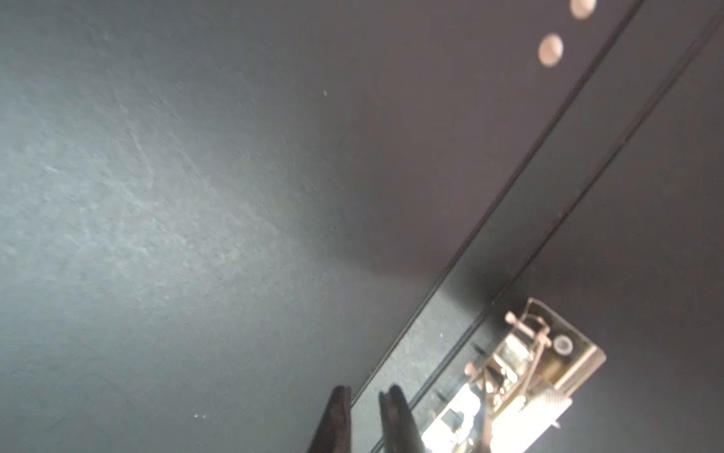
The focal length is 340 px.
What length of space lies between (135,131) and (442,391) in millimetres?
139

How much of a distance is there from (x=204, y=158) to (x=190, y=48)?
31 millimetres

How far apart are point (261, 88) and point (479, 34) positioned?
0.247 ft

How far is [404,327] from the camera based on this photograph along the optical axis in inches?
5.52

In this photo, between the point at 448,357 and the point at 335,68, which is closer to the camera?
the point at 335,68

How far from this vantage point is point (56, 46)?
9.1 centimetres

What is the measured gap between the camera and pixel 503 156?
118 millimetres

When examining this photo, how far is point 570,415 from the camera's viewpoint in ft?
0.389

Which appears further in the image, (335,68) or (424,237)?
(424,237)

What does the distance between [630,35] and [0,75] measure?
18.3cm

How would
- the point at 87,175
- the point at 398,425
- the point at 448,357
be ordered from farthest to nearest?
1. the point at 448,357
2. the point at 87,175
3. the point at 398,425

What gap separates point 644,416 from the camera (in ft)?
0.361

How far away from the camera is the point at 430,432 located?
0.140 meters

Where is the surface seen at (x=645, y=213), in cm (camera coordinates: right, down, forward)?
(8.8, -0.4, 10.4)

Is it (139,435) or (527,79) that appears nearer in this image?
(527,79)

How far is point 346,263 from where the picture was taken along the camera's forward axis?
140 mm

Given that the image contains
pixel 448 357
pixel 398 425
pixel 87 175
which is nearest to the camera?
pixel 398 425

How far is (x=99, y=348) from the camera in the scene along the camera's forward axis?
0.419 feet

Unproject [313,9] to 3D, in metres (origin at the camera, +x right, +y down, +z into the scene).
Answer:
(-0.015, -0.063, 0.101)

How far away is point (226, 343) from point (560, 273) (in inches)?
5.15

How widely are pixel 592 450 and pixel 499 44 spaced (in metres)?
0.134

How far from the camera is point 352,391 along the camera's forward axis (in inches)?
6.00

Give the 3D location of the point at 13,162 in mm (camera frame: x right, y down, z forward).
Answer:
(-104, -18, 100)
